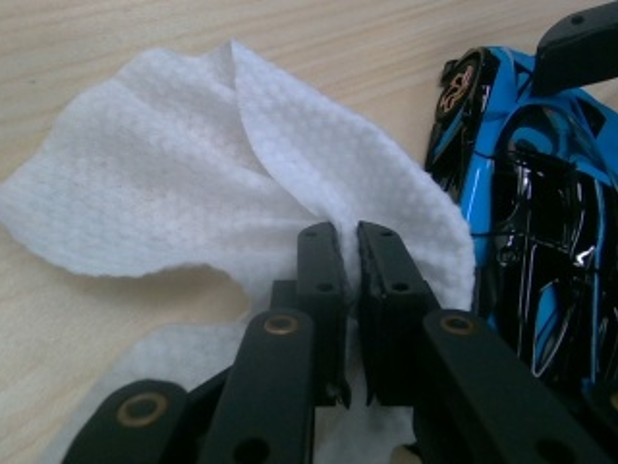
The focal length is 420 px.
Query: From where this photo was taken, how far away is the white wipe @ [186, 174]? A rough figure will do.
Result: Roughly 9 centimetres from the viewpoint.
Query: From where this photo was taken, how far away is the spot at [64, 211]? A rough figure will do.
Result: Roughly 9 centimetres from the viewpoint.
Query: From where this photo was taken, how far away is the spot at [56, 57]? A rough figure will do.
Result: Roughly 11 centimetres from the viewpoint.
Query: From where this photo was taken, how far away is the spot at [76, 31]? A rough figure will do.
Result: Roughly 12 centimetres from the viewpoint.
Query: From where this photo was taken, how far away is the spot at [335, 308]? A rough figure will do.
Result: Roughly 7 centimetres from the viewpoint.
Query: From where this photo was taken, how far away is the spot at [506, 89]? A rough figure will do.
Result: Roughly 13 centimetres from the viewpoint.
